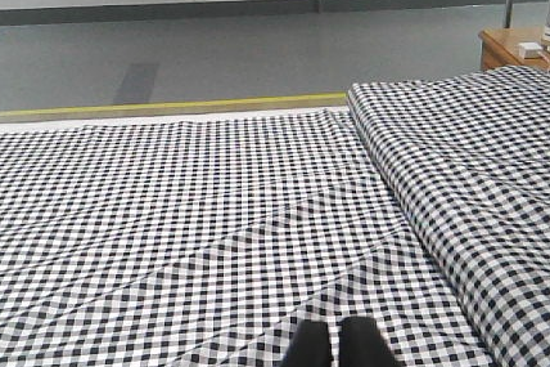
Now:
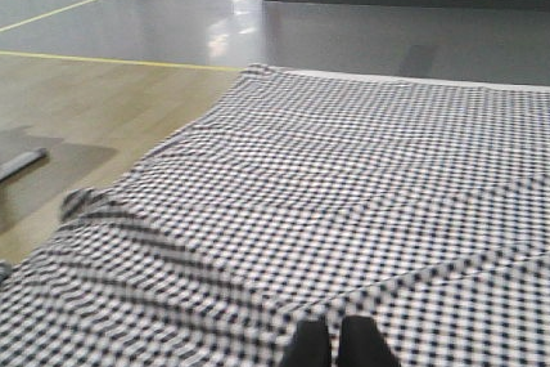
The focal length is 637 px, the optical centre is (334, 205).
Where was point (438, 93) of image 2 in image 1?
[132, 135]
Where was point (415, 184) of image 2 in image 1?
[94, 273]
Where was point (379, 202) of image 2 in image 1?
[41, 314]
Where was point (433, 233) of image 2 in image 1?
[113, 345]
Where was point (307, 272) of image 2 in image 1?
out of view
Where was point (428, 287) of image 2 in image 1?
out of view
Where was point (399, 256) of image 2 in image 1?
out of view
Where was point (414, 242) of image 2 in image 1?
out of view
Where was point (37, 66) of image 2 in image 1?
out of view
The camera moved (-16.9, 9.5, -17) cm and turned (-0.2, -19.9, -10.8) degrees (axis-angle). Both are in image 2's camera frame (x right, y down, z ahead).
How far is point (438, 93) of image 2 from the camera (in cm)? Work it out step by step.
Same point in image 1: (132, 135)
Lens distortion: small
Corrected for the turn = (132, 135) rotated by (0.2, 19.9, 10.8) degrees = (374, 121)
Parallax in x = 374 − 438 = -64 px
Pixels from centre = 374 − 334 = 40 px
Depth = (focal length × move right − pixels from centre × move ahead) / parallax = (637 × (-16.9) − 40 × (-17)) / (-64) = (-10765.3 − (-680)) / (-64) = -10085.3 / (-64) = 157.6 cm
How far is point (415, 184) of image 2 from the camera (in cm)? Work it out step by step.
Same point in image 1: (94, 273)
Lens distortion: small
Corrected for the turn = (94, 273) rotated by (0.2, 19.9, 10.8) degrees = (317, 243)
Parallax in x = 317 − 415 = -98 px
Pixels from centre = 317 − 334 = -17 px
Depth = (focal length × move right − pixels from centre × move ahead) / parallax = (637 × (-16.9) − (-17) × (-17)) / (-98) = (-10765.3 − 289) / (-98) = -11054.3 / (-98) = 112.8 cm
